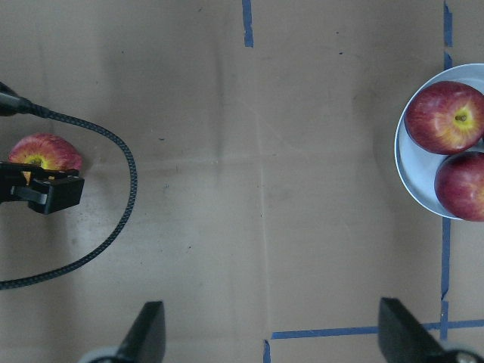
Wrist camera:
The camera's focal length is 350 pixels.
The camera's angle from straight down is 8 deg.
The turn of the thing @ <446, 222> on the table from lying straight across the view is 85 deg.
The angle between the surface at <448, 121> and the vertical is 81 deg.
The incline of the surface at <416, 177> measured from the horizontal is 5 deg.
